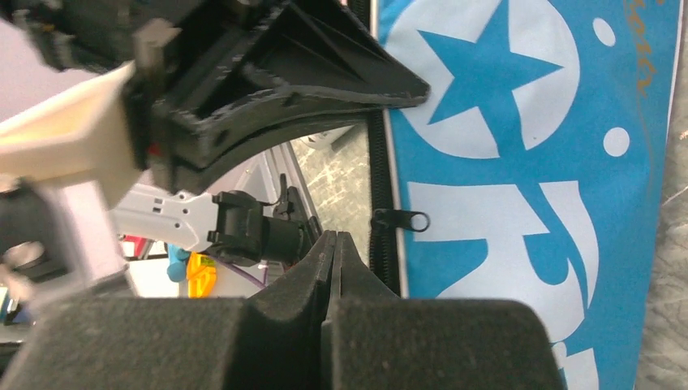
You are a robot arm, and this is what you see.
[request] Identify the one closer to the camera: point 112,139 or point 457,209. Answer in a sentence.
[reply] Point 112,139 is closest.
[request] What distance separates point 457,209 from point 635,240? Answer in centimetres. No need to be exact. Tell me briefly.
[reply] roughly 11 cm
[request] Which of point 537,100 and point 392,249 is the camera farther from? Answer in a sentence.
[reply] The farther one is point 537,100.
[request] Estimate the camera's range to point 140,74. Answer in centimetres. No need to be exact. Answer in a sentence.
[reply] The depth is 10 cm.
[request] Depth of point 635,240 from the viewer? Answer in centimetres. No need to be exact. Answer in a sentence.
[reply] Point 635,240 sits about 19 cm away.
